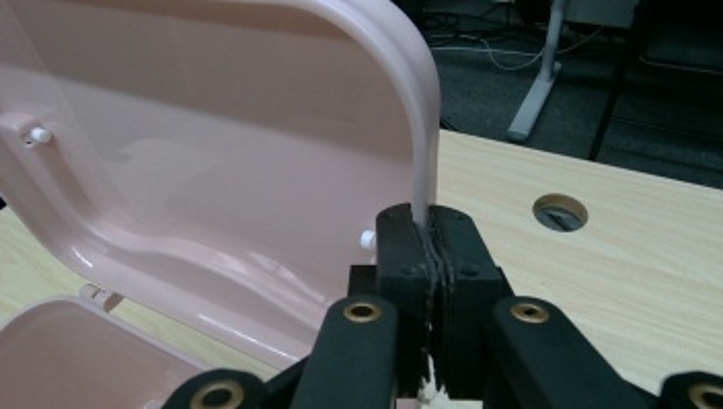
Between the spot at pixel <475, 179> and the spot at pixel <633, 107>, which is at greater depth? Answer: The spot at pixel <633, 107>
Estimate the distance from the camera to the spot at pixel <475, 149>. Answer: 486 millimeters
How far is the spot at pixel <588, 368> from me, looking through this camera? Answer: 56 millimeters
